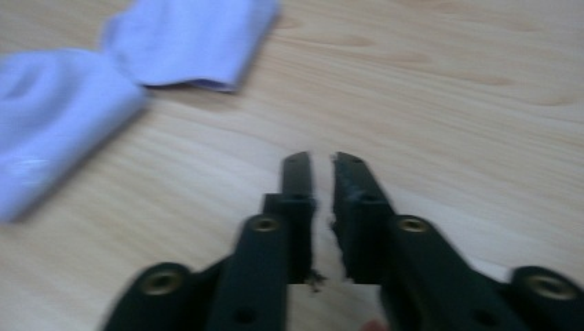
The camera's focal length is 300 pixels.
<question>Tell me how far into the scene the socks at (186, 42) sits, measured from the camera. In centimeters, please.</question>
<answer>Close to 17.4 cm.</answer>
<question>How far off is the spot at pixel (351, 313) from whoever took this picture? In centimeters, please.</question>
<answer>That's 11.4 cm.</answer>
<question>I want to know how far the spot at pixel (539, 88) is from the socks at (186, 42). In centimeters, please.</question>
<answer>Straight line: 20.6 cm.</answer>
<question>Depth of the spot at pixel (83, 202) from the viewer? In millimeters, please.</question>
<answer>Roughly 139 mm.</answer>
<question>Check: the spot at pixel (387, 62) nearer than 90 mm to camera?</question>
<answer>No</answer>
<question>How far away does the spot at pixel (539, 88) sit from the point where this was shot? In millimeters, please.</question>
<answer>Estimated at 171 mm.</answer>
